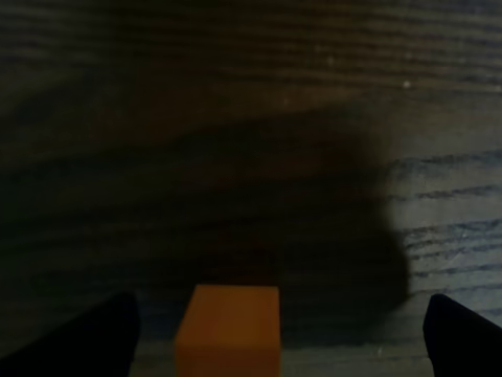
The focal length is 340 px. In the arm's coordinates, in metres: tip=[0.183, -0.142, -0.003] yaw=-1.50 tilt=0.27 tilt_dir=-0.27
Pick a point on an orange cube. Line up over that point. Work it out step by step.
Orange cube: pixel (229, 330)
Where the gripper would land: (277, 314)
Gap right in the image ~ -0.012 m
Gap up in the image ~ 0.004 m
Image right, in the arm's axes = (cos(yaw), sin(yaw)) = (cos(-1.50), sin(-1.50)) = (0.071, -0.997)
Image up, in the arm's axes = (-sin(yaw), cos(yaw)) = (0.997, 0.071)
Move = gap right * image right + gap up * image up = -0.012 * (0.071, -0.997) + 0.004 * (0.997, 0.071) = (0.003, 0.012) m
Target = tip + move = (0.183, -0.142) + (0.003, 0.012) = (0.186, -0.130) m
Distance to move = sqrt(0.003**2 + 0.012**2) = 0.012 m
Lined up before the move (within 0.02 m)? 0.012 < 0.02, so yes
